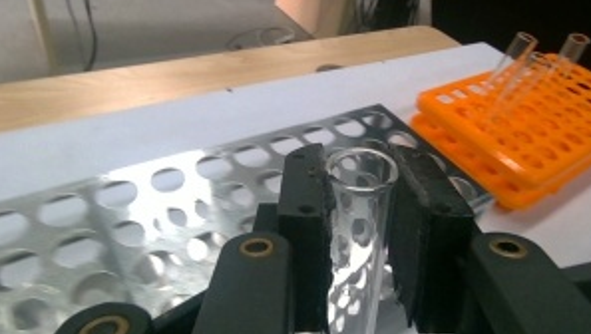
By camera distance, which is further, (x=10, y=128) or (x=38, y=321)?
(x=10, y=128)

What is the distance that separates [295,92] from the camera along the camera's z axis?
0.430 metres

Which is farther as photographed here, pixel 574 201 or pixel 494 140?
pixel 574 201

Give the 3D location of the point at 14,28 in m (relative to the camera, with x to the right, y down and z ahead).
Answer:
(-1.133, -0.560, 1.785)

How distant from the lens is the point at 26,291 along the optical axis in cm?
16.0

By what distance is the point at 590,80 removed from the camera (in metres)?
0.442

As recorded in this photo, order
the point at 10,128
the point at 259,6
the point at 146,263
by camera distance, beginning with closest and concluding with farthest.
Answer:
the point at 146,263, the point at 10,128, the point at 259,6

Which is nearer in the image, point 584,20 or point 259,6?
point 584,20

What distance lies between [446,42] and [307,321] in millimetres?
627

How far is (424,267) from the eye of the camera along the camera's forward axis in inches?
3.18

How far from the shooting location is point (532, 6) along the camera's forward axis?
112.4 cm

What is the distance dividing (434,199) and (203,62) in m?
0.440

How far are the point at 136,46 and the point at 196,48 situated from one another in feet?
0.782

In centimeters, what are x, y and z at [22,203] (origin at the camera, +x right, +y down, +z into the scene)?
(-11.7, 1.6, 18.9)

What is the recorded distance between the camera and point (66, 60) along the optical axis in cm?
160.6

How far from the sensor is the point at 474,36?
1.326m

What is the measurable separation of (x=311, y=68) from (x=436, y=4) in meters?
1.126

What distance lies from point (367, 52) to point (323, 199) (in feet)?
1.679

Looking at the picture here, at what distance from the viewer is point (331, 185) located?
9.4 cm

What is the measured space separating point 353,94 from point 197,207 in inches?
11.06

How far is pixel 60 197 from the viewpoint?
19.5 cm

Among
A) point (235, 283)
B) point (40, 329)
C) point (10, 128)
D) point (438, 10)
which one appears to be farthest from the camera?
point (438, 10)

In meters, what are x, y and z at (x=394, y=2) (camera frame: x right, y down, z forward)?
(0.341, -0.561, 1.472)
